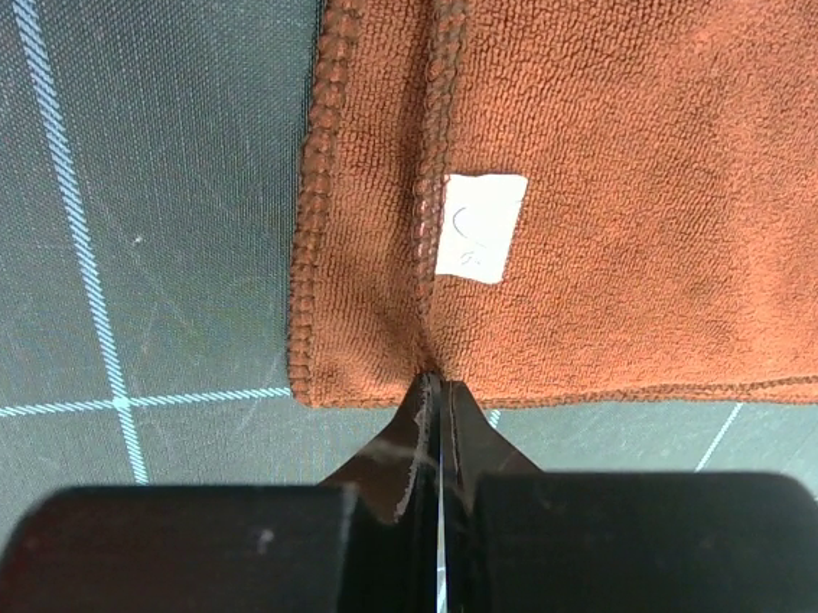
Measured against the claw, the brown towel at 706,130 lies right.
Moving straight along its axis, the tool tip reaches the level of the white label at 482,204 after 1.7 cm.
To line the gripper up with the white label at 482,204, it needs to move 1.0 cm right.
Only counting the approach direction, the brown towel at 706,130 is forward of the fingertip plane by 3.2 cm.
